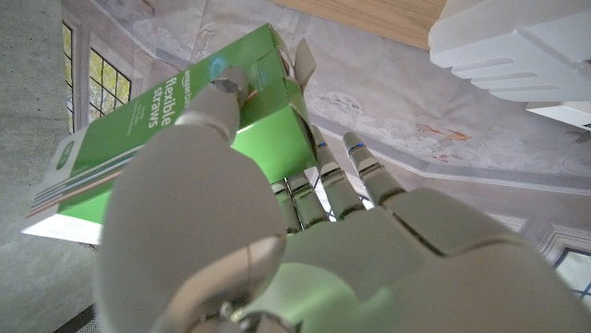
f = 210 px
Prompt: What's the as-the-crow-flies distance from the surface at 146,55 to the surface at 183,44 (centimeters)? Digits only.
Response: 11.3

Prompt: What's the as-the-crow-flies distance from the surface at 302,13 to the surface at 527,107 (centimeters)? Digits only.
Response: 48.4

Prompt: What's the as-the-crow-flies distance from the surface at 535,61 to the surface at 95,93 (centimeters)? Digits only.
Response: 92.0

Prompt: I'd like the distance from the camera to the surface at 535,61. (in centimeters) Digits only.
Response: 16.0

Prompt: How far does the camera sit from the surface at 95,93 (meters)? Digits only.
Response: 0.623

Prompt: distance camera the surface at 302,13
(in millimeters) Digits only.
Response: 460

